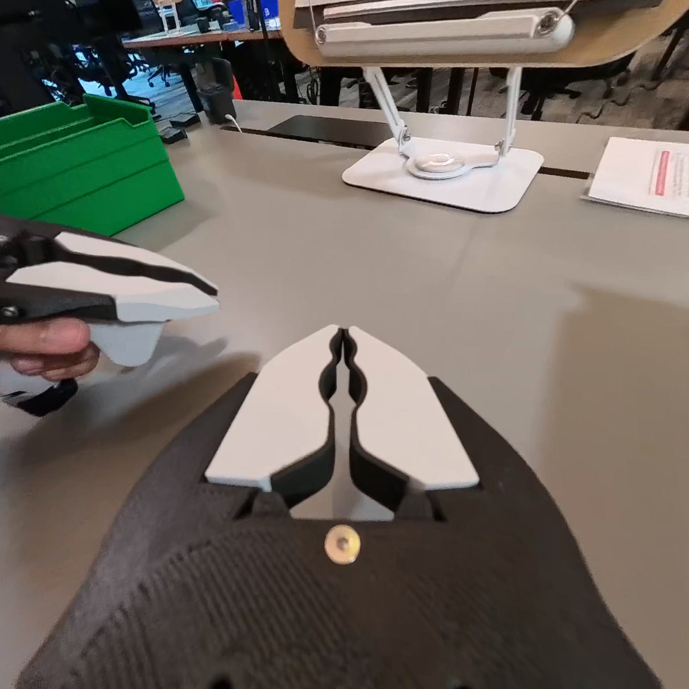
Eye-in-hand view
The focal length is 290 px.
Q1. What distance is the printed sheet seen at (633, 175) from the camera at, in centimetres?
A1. 32.6 centimetres

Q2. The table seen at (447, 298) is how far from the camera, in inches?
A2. 9.7 inches

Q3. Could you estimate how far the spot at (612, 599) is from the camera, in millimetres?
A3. 126 millimetres

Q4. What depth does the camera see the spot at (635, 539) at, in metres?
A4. 0.137 metres

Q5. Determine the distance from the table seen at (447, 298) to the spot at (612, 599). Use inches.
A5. 7.6 inches

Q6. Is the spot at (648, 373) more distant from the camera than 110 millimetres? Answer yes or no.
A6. yes

